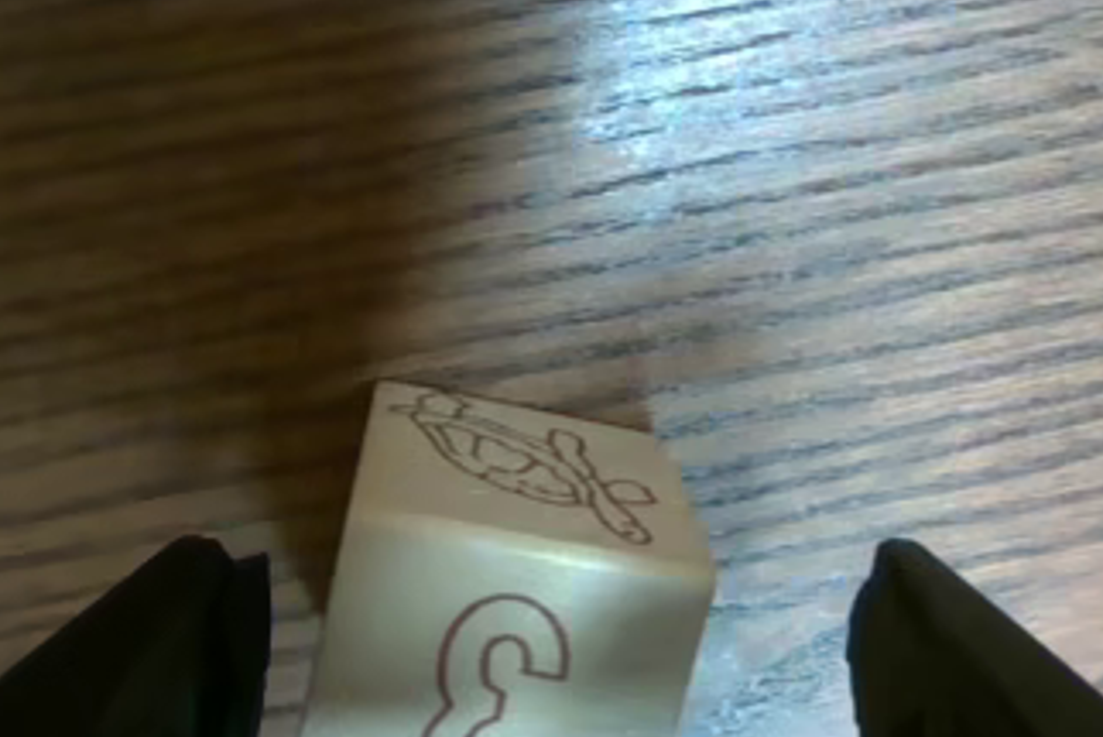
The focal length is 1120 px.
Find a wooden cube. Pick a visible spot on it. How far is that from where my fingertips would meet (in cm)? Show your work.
Where the fingertips would meet: at (509, 602), depth ≈ 9.5 cm
Wooden cube: at (522, 601), depth ≈ 8.7 cm
Forward = object depth − fingertip depth = 8.7 − 9.5 = -0.8 cm
Right of the fingertips ≈ 0.1 cm
Down from the fingertips ≈ -0.3 cm
Straight-line distance = √(forward² + right² + down²) = √((-0.8)² + 0.1² + (-0.3)²) = 0.9 cm
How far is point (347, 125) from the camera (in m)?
0.111
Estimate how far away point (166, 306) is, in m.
0.114
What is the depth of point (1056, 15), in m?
0.112
